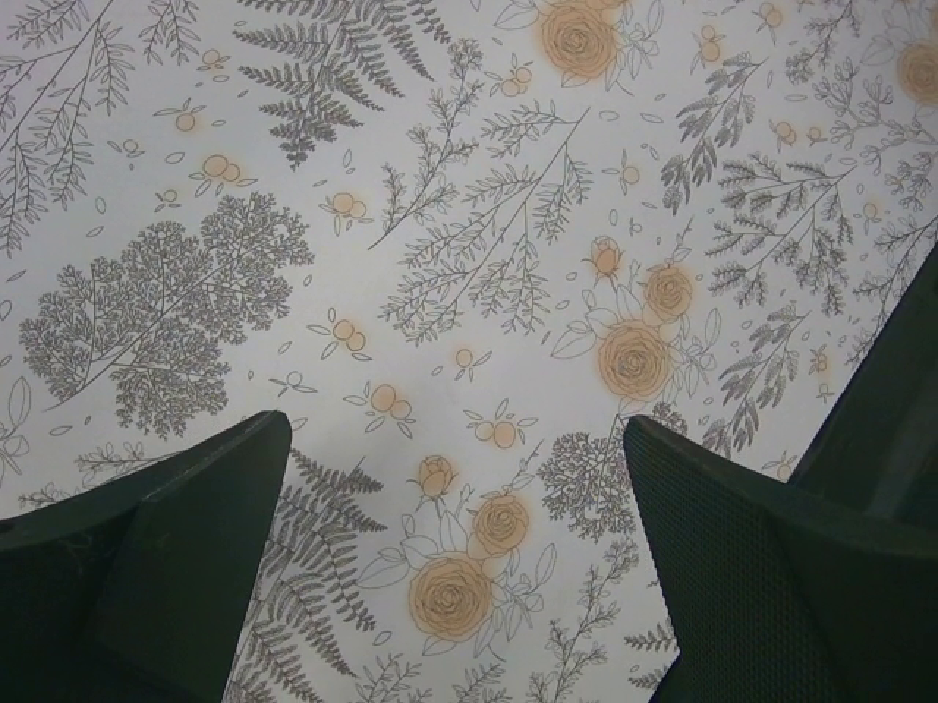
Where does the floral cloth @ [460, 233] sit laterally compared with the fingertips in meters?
right by 0.002 m

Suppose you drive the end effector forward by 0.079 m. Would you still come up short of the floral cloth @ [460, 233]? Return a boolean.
true

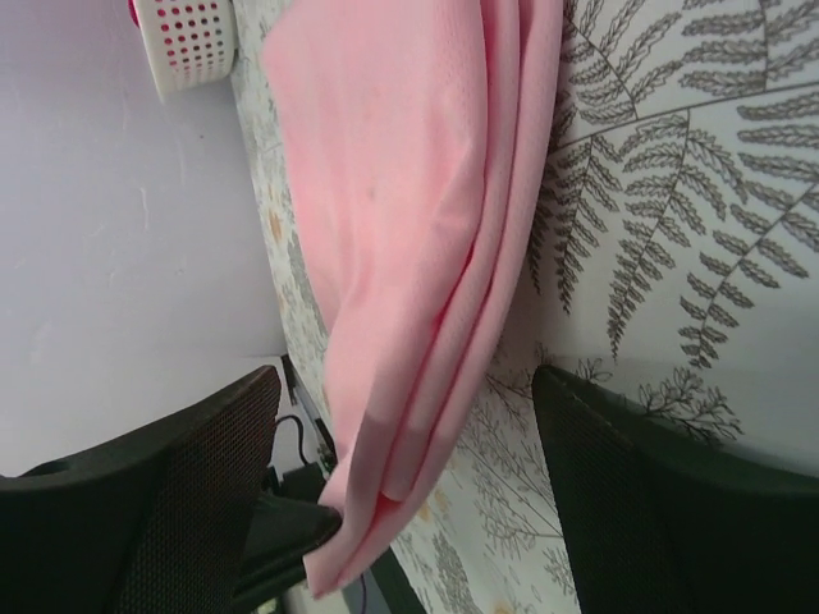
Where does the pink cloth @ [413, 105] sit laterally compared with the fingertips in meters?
right by 0.002 m

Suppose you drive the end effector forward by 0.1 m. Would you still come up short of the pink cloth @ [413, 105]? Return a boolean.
false

